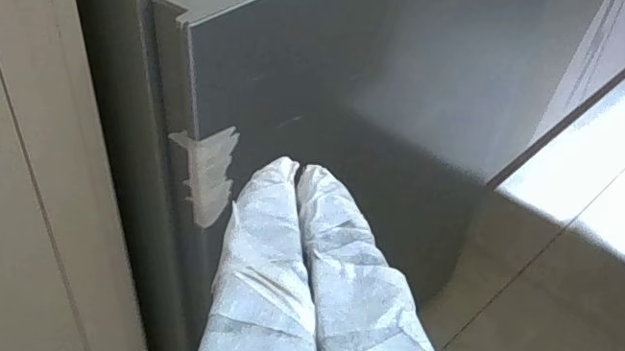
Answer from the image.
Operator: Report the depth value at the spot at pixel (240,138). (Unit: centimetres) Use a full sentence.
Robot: Seen from the camera, the spot at pixel (240,138) lies at a depth of 53.4 cm.
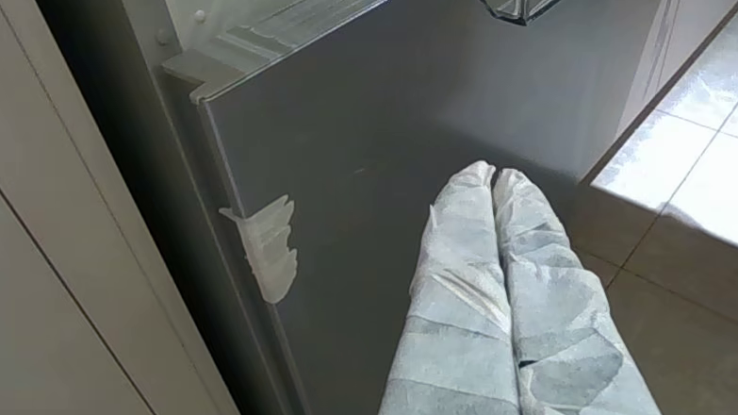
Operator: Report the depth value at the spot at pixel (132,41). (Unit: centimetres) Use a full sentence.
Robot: Seen from the camera, the spot at pixel (132,41) lies at a depth of 37.1 cm.
